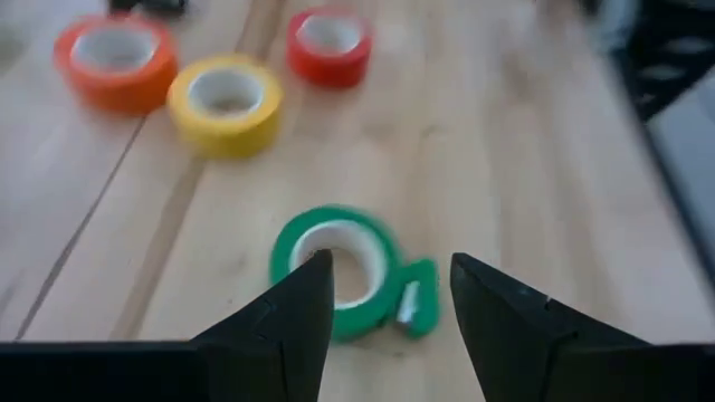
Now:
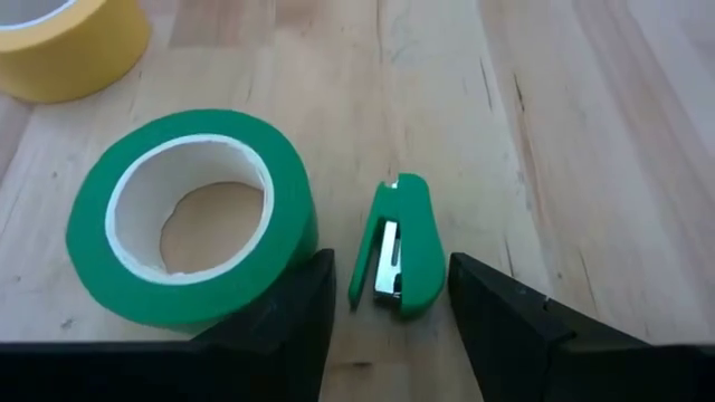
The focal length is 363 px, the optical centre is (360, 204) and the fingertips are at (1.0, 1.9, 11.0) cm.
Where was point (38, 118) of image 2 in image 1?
[209, 168]
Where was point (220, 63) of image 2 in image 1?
[326, 153]
